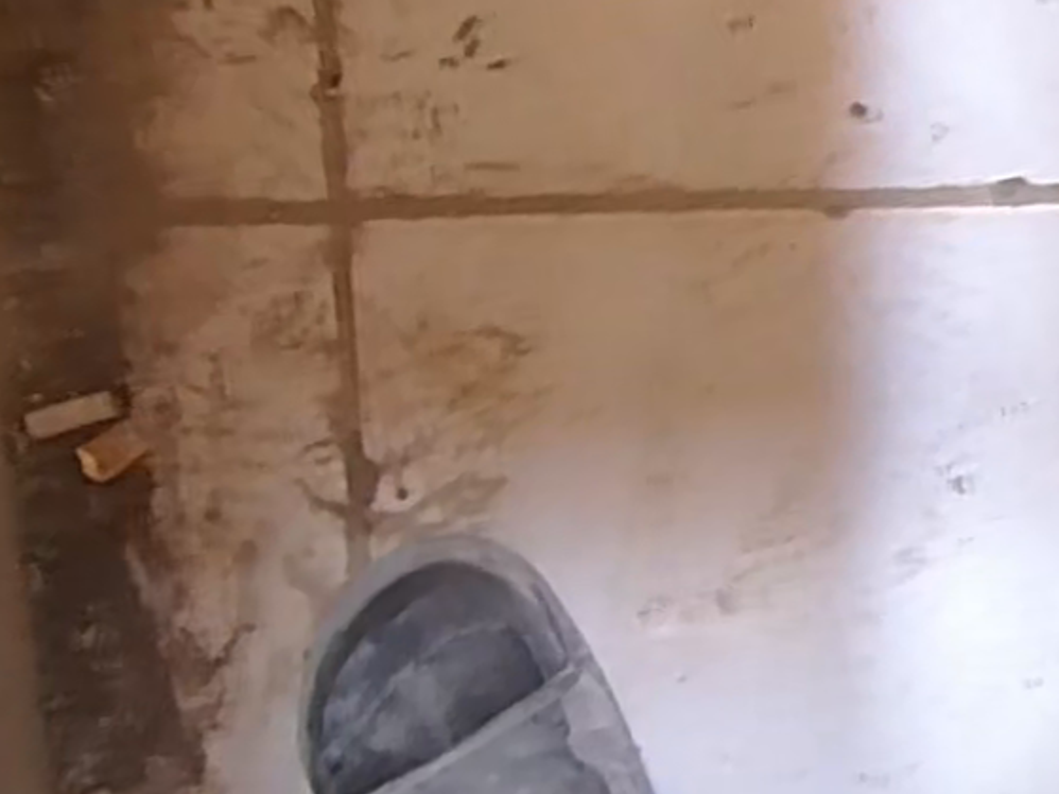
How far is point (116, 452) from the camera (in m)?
0.438
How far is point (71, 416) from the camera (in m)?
0.433
